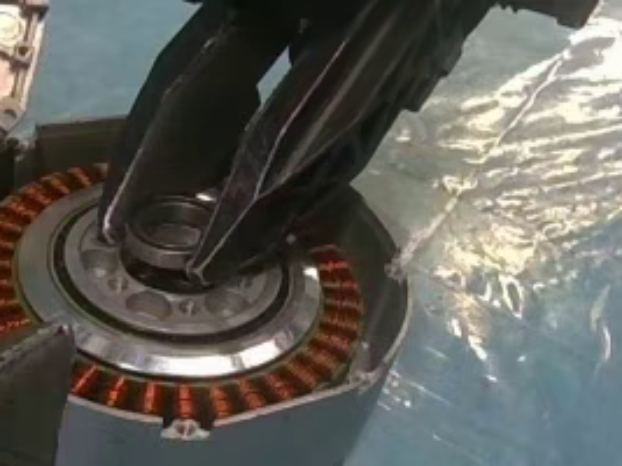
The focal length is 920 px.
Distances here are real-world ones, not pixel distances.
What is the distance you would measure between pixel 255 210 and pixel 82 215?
0.040 metres

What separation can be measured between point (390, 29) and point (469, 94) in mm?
185

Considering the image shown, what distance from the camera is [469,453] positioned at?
0.690 feet

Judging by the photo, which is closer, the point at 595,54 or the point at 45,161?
the point at 45,161

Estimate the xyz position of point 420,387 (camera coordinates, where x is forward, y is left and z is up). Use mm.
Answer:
(223, -27, -39)

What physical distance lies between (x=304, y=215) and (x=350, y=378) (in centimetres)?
3.3

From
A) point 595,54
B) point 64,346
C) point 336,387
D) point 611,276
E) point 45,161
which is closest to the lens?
point 64,346

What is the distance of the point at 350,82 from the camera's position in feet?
0.565

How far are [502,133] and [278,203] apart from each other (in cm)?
18.5

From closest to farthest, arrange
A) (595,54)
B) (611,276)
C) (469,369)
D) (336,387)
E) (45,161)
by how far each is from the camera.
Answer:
(336,387) → (45,161) → (469,369) → (611,276) → (595,54)

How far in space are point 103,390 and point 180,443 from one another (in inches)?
0.64

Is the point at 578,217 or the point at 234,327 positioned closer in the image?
the point at 234,327

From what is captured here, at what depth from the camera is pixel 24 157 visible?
0.192 meters

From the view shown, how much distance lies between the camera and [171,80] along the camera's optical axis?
0.186 m

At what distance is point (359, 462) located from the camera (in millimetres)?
199

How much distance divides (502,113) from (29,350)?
0.937 ft

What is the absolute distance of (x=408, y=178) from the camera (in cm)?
30.0

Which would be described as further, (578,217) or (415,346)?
(578,217)

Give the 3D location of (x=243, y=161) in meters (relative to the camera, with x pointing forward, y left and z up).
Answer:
(0.171, 0.012, 0.013)

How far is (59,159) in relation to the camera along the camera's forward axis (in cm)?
19.9

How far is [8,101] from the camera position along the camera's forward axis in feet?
0.632

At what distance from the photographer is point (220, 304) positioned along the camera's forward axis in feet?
0.573

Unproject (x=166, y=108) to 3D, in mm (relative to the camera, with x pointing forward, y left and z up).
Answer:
(182, 29, 24)
